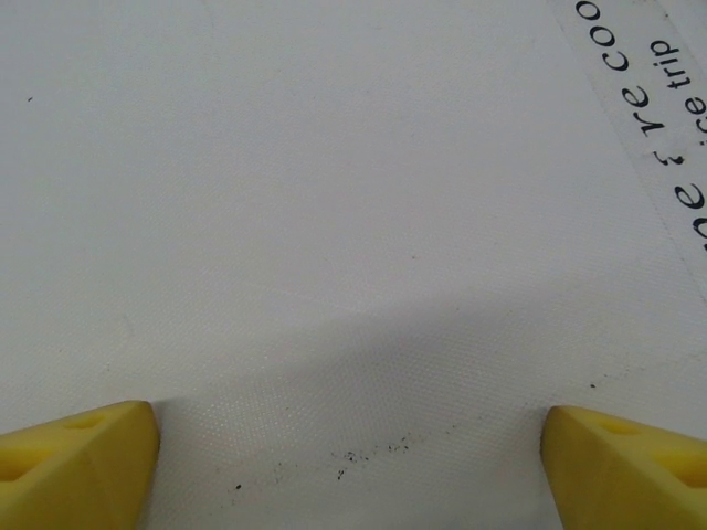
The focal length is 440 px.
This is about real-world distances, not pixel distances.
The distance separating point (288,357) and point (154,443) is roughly 3.4 centimetres.
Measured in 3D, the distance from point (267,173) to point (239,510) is 8.5 centimetres.
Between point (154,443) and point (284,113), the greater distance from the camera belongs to point (284,113).
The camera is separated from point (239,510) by 9.9 centimetres.
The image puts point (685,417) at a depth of 10.2 centimetres.
